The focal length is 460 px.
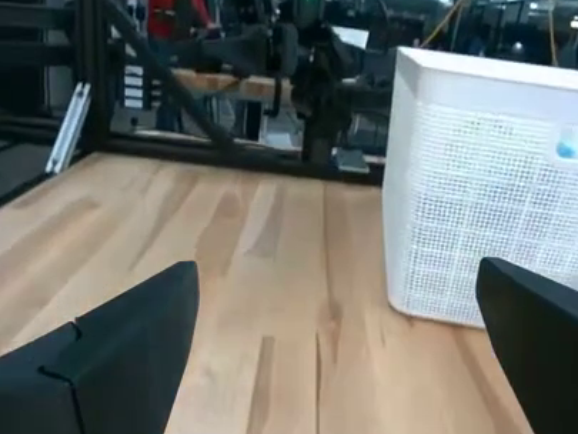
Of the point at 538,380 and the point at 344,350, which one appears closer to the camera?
the point at 538,380

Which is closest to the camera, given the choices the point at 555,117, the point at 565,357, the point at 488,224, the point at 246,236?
the point at 565,357

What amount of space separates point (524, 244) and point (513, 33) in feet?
14.20

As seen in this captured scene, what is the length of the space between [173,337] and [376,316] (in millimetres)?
346

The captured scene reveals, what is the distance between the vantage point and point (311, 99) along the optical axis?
703 mm

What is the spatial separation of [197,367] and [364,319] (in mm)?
151

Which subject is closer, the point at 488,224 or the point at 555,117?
the point at 555,117

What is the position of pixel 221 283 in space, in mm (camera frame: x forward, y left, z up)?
(442, 63, -62)

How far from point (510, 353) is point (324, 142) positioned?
65.7 centimetres

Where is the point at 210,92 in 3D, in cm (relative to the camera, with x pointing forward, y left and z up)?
(75.5, 12.6, 20.3)

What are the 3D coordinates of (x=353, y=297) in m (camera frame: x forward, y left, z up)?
(0.439, -0.061, -0.076)

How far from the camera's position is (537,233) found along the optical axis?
15.59 inches

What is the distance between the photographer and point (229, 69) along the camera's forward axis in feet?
2.15

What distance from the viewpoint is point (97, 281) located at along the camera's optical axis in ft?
1.39

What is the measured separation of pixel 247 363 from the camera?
34.5cm

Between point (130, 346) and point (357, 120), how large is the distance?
2.436 feet

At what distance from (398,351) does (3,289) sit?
0.33m

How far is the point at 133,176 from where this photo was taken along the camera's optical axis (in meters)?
0.68

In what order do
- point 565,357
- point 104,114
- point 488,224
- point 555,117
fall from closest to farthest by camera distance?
point 565,357 → point 555,117 → point 488,224 → point 104,114

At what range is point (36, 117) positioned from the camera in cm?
79.8

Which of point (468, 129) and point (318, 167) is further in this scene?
point (318, 167)

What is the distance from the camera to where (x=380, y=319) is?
0.41 m

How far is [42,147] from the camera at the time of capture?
0.78m
